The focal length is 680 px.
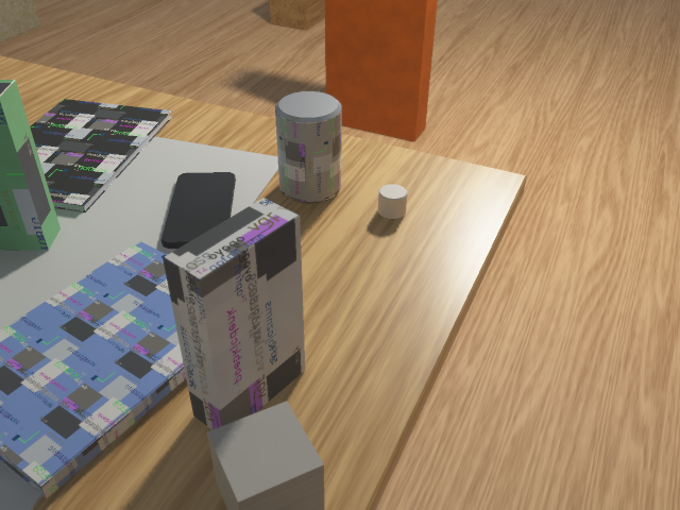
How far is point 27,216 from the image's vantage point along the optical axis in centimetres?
68.8

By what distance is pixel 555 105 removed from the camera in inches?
100.16

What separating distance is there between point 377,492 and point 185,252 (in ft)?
0.740

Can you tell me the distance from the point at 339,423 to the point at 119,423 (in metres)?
0.171

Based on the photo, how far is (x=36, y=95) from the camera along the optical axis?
1.018 meters

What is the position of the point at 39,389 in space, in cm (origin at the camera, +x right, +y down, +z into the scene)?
(-24.1, 10.8, 54.7)

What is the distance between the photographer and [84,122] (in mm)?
922

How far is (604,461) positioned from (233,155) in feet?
3.108

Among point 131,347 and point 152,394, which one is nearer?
point 152,394

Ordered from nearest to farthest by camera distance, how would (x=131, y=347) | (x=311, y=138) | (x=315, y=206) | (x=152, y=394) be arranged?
(x=152, y=394) → (x=131, y=347) → (x=311, y=138) → (x=315, y=206)

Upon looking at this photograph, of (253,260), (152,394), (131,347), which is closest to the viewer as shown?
(253,260)

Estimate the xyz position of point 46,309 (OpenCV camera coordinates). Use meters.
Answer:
(-0.268, 0.050, 0.620)

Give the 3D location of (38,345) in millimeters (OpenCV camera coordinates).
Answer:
(-259, 78, 585)

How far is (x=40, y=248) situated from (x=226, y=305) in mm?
347

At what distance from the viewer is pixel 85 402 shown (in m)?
0.537

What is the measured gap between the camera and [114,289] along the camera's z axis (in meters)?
0.643

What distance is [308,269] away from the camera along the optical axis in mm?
699

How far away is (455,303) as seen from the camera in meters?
0.660

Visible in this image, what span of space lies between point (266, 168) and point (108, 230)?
0.685 feet

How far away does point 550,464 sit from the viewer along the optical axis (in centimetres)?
131.1

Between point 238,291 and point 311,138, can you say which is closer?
point 238,291

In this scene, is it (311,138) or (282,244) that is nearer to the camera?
(282,244)

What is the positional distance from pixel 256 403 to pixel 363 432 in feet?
0.293
